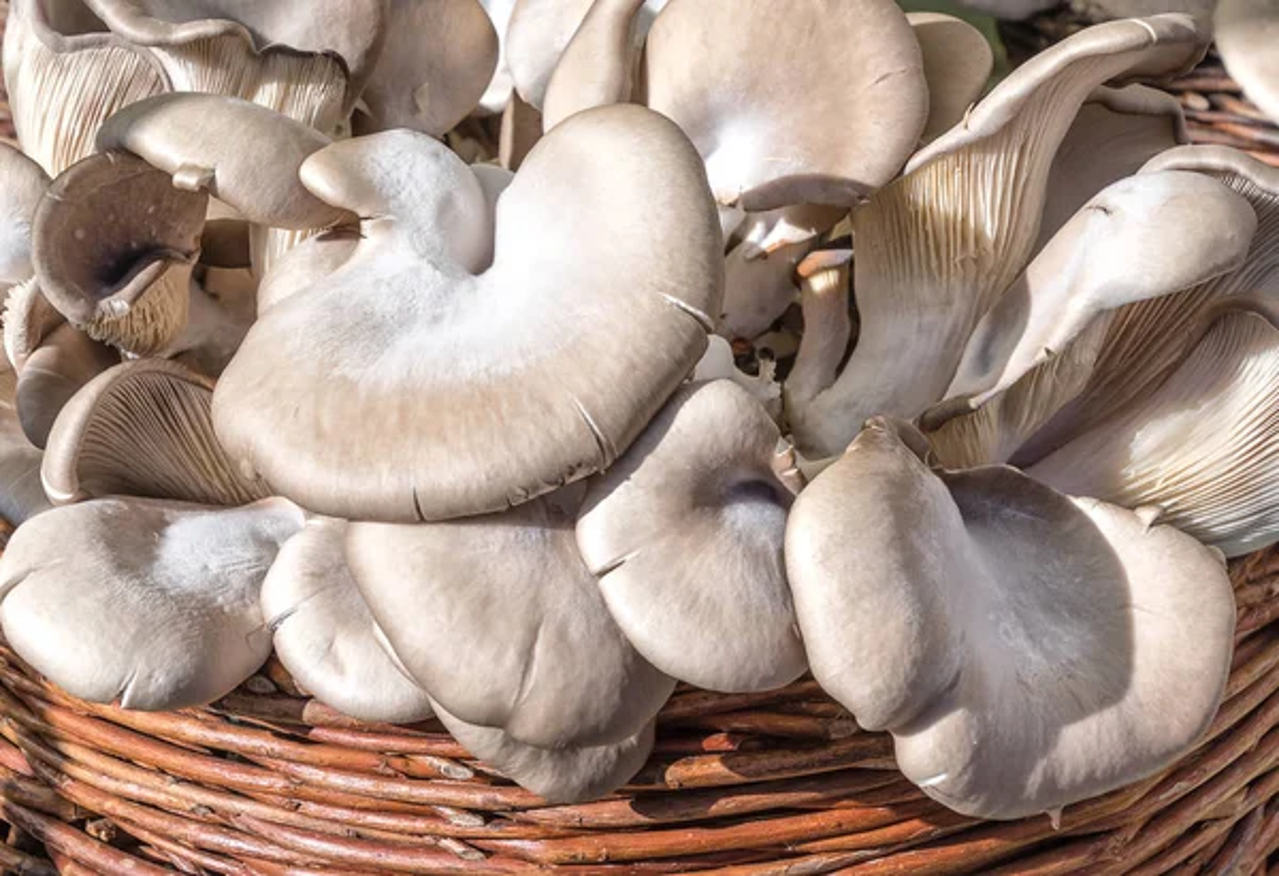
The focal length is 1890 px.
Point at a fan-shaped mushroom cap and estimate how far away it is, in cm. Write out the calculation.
Position in the image: (487, 325)
Edges: (235, 457), (708, 192)
Size in pixels = sqrt((708 - 235)^2 + (457 - 192)^2) = 542 px
Real size: about 9.8 cm
Distance from the camera = focal length * real size / size in pixels = 1890 * 9.8 / 542 = 34.2 cm
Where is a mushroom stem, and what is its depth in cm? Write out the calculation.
Position in the image: (821, 325)
Edges: (808, 401), (832, 252)
Size in pixels = sqrt((832 - 808)^2 + (401 - 252)^2) = 151 px
Real size: about 3.4 cm
Distance from the camera = focal length * real size / size in pixels = 1890 * 3.4 / 151 = 42.6 cm
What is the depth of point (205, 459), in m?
0.402
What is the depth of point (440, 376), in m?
0.336
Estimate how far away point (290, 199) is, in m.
0.361
